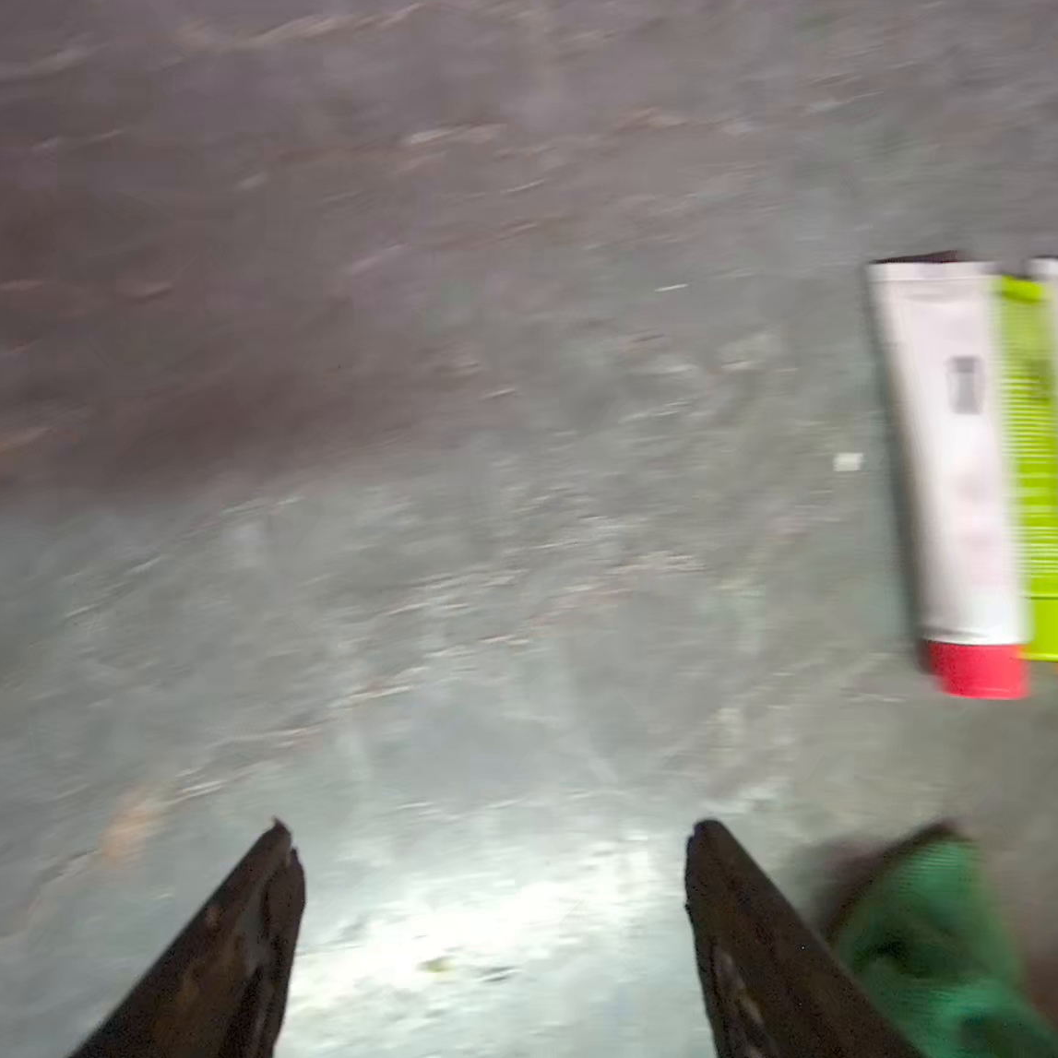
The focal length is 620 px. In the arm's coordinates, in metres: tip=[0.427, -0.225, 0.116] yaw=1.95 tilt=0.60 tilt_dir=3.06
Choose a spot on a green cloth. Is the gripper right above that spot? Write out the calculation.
Green cloth: at (921, 940)
Spot straight below the gripper: (399, 695)
Offset right in the image ≈ 0.191 m
Offset up in the image ≈ -0.093 m
Image right, in the arm's axes = (cos(yaw), sin(yaw)) = (cos(1.95), sin(1.95)) = (-0.370, 0.929)
Image up, in the arm's axes = (-sin(yaw), cos(yaw)) = (-0.929, -0.370)
Move = offset right · image right + offset up · image up = 0.191 · (-0.370, 0.929) + (-0.093) · (-0.929, -0.370) = (0.016, 0.212) m
New position = tip + move = (0.427, -0.225) + (0.016, 0.212) = (0.443, -0.013) m
Distance to move = √(0.016² + 0.212²) = 0.213 m
Lined up (within 0.02 m)? 0.213 ≥ 0.02, so no
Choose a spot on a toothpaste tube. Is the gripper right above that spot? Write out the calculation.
Toothpaste tube: at (933, 298)
Spot straight below the gripper: (399, 695)
Offset right in the image ≈ 0.213 m
Offset up in the image ≈ 0.137 m
Image right, in the arm's axes = (cos(yaw), sin(yaw)) = (cos(1.95), sin(1.95)) = (-0.370, 0.929)
Image up, in the arm's axes = (-sin(yaw), cos(yaw)) = (-0.929, -0.370)
Move = offset right · image right + offset up · image up = 0.213 · (-0.370, 0.929) + 0.137 · (-0.929, -0.370) = (-0.206, 0.147) m
New position = tip + move = (0.427, -0.225) + (-0.206, 0.147) = (0.221, -0.078) m
Distance to move = √((-0.206)² + 0.147²) = 0.253 m
Lined up (within 0.02 m)? 0.253 ≥ 0.02, so no
